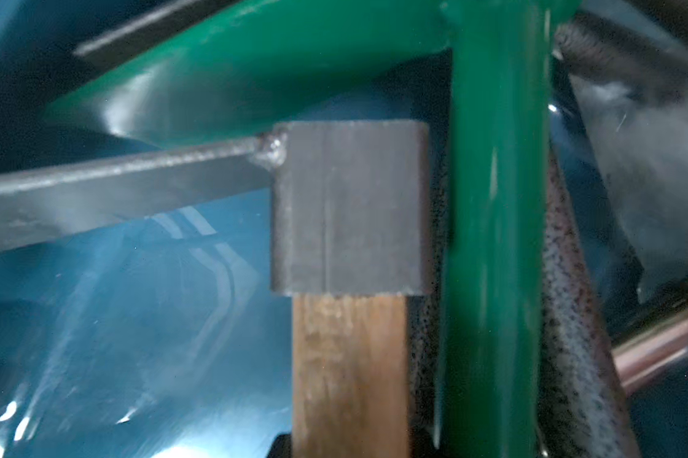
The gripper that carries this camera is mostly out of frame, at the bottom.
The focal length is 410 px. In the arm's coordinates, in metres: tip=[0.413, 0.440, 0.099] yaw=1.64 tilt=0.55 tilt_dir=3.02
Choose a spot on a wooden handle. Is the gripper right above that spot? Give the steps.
Wooden handle: pixel (349, 452)
Where the gripper would land: (340, 455)
Offset right in the picture ≈ -0.002 m
Offset up in the picture ≈ 0.012 m
Picture right, in the arm's axes = (cos(yaw), sin(yaw)) = (cos(1.64), sin(1.64)) = (-0.069, 0.998)
Picture up, in the arm's axes = (-sin(yaw), cos(yaw)) = (-0.998, -0.069)
Move = offset right * picture right + offset up * picture up = -0.002 * (-0.069, 0.998) + 0.012 * (-0.998, -0.069) = (-0.012, -0.003) m
New position = tip + move = (0.413, 0.440) + (-0.012, -0.003) = (0.401, 0.437) m
Length of the move = sqrt((-0.012)^2 + (-0.003)^2) = 0.012 m
Lined up (within 0.02 m)? 0.012 < 0.02, so yes
